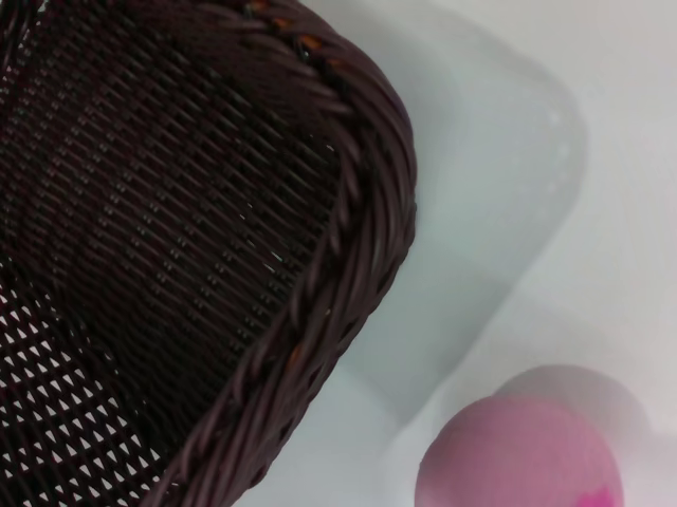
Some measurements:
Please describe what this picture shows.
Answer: The picture shows part of a dark brown woven basket on a white surface, with a rounded pink object partly visible near the bottom edge.
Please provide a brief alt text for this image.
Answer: Dark woven basket beside a rounded pink object
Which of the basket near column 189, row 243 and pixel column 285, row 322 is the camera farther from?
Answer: The basket near column 189, row 243.
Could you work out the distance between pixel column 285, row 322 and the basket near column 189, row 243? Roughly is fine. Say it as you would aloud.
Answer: Thirteen centimetres.
